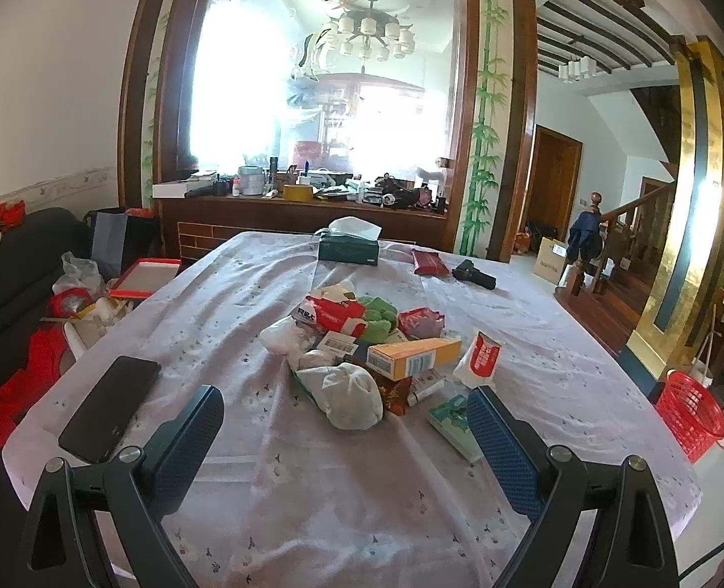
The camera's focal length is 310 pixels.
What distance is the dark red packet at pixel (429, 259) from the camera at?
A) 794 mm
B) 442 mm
A)
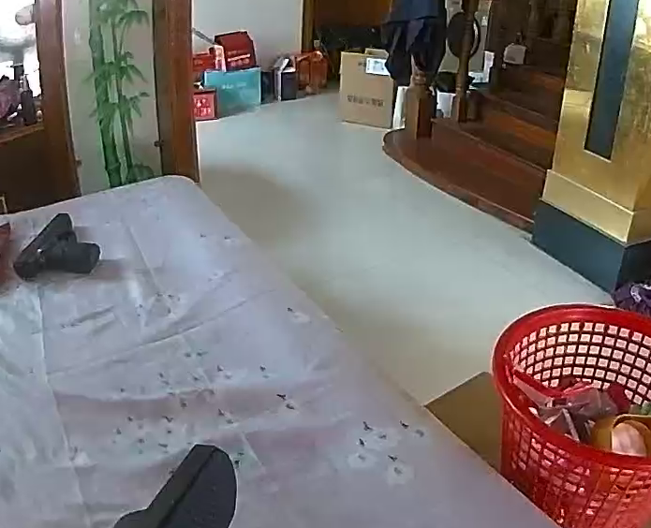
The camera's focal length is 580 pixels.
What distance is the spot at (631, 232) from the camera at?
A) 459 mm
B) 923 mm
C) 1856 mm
C)
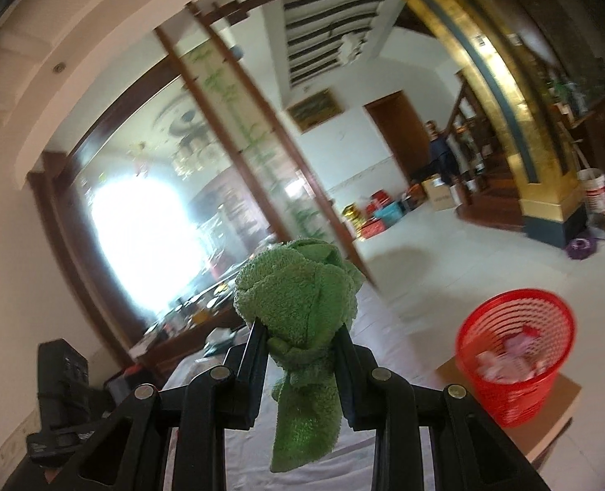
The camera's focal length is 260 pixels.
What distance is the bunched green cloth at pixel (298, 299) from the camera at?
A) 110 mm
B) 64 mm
A)
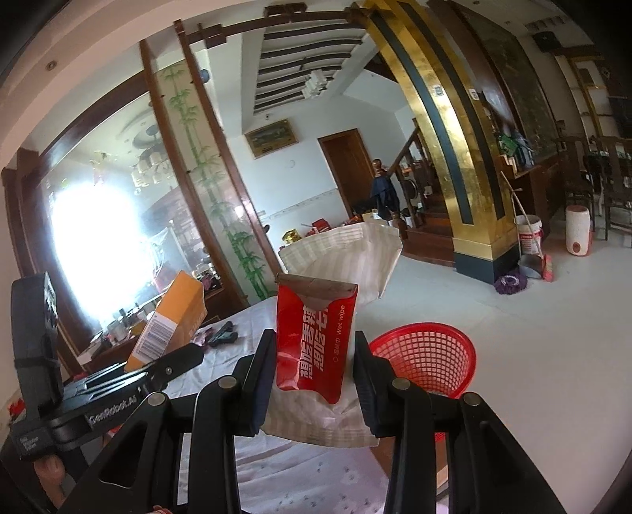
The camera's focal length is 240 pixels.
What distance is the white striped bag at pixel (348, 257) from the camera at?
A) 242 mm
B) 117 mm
B)
